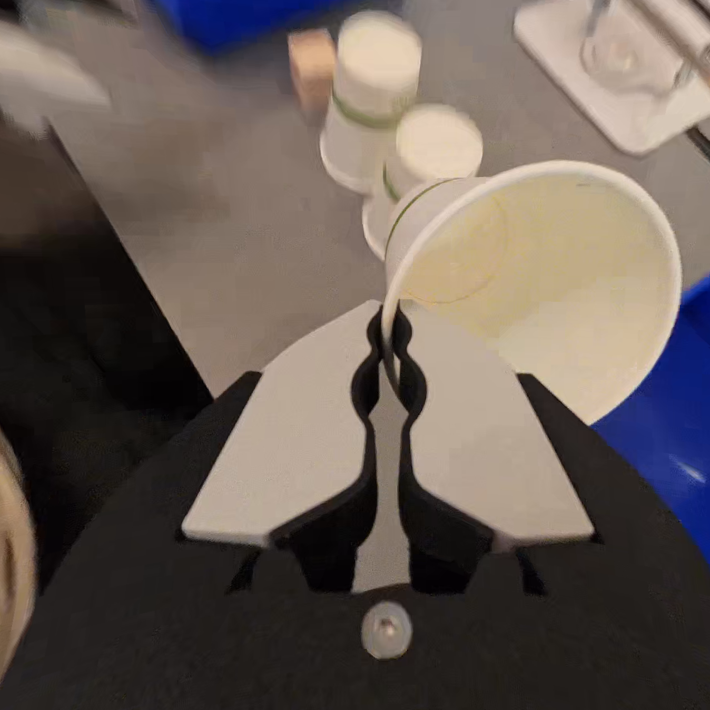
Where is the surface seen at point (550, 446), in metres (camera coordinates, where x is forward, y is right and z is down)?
(0.075, 0.036, 0.017)

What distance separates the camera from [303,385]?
3.67 inches

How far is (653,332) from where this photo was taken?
0.414 feet

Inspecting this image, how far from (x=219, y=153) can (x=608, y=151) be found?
1.327 feet

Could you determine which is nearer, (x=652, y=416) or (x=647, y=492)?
(x=647, y=492)

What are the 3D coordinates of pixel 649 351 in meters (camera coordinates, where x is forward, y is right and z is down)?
(0.128, 0.095, -0.001)

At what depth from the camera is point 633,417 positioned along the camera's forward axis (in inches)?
14.07

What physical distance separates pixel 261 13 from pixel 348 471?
0.502 meters

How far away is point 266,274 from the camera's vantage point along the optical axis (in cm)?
36.9

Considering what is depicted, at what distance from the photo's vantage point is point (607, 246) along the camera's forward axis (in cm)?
12.8

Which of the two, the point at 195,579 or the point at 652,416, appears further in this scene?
the point at 652,416

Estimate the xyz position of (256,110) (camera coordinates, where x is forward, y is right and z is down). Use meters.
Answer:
(0.412, -0.093, -0.238)

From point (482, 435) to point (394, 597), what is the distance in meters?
0.035

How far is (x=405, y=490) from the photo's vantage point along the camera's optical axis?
72 mm

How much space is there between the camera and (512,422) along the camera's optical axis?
0.081 m

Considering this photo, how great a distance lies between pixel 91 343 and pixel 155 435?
0.416 ft

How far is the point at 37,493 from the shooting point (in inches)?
17.52

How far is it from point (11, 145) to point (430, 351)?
1.550 metres

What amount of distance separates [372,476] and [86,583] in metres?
0.042

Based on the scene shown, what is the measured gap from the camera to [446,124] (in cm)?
29.2
